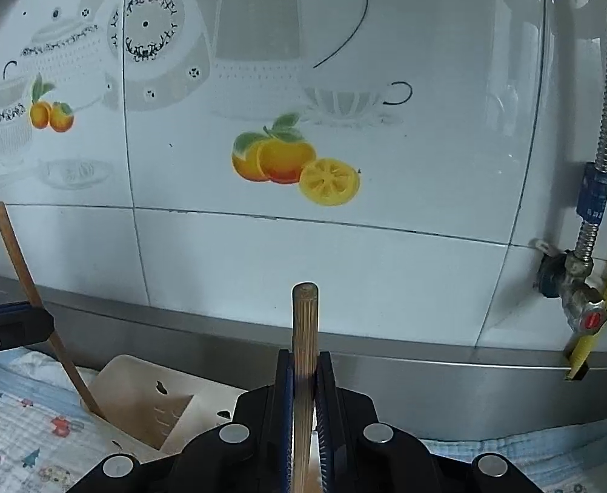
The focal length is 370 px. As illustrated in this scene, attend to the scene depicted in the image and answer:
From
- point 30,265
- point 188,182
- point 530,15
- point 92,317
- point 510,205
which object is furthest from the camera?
point 30,265

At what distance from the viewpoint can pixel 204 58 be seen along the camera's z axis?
25.4 cm

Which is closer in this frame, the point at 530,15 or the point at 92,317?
the point at 530,15

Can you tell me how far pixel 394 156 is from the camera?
0.267 m

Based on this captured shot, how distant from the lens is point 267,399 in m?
0.093

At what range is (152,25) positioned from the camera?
24.5 cm

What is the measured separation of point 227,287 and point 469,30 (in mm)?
298

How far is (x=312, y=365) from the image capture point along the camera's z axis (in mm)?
113

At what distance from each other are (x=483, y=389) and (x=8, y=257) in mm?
579

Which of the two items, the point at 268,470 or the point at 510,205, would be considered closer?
the point at 268,470

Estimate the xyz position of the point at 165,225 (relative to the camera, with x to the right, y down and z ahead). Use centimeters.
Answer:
(-12.5, -2.0, 32.1)

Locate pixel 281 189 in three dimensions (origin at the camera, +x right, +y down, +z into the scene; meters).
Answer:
(-0.017, -0.045, 0.291)

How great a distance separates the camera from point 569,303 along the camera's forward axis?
23.3 cm

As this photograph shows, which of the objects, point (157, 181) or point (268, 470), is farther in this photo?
point (157, 181)

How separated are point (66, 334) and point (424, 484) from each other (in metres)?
0.440

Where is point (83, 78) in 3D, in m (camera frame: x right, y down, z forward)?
(-0.195, -0.154, 0.269)

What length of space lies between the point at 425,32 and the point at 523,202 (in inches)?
5.98

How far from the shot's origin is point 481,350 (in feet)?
1.049

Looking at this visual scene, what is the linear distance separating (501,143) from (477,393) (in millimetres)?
233

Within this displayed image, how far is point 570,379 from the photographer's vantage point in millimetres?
297

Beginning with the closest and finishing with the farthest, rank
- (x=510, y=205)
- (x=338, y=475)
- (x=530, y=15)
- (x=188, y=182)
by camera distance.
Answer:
(x=338, y=475)
(x=530, y=15)
(x=510, y=205)
(x=188, y=182)

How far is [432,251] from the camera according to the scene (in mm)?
294

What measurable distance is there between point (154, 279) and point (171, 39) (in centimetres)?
22.4
